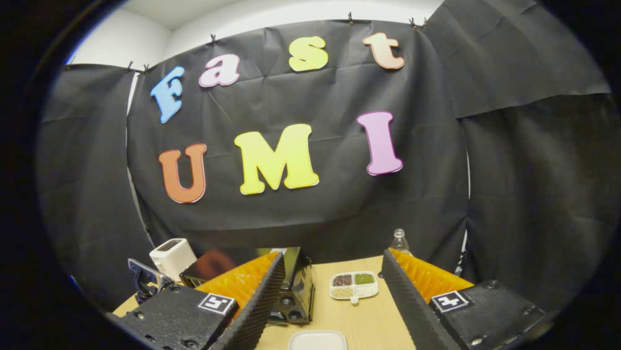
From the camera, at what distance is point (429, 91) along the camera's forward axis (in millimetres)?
783

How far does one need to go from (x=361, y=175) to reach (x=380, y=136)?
0.698 ft

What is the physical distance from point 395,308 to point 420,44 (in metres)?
1.42

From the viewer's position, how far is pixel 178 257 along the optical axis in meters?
0.64

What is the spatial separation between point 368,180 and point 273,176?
0.41 m

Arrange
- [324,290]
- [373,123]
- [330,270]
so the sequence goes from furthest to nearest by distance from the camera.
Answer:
[373,123]
[330,270]
[324,290]

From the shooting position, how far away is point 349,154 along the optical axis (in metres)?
0.82

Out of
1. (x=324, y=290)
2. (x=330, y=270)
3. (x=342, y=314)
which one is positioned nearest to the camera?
(x=342, y=314)

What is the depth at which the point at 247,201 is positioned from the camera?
0.85m

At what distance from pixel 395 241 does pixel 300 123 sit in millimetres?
655

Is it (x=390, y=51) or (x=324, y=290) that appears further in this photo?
(x=390, y=51)

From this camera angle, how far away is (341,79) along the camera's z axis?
2.725ft

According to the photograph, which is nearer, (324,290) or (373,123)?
(324,290)

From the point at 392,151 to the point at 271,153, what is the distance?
53.1 centimetres

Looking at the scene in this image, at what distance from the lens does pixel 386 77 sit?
0.81m

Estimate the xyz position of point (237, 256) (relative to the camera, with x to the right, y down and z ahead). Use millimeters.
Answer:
(-237, 292, 550)

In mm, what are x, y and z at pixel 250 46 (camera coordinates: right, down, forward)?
(-350, -791, 825)

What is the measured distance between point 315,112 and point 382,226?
0.66 metres

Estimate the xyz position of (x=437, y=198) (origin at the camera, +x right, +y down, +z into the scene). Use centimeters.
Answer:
(60.0, 13.2, 79.6)

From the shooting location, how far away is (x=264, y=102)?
845 mm

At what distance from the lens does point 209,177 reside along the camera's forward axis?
84.4 cm

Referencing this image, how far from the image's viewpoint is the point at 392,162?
0.81 meters
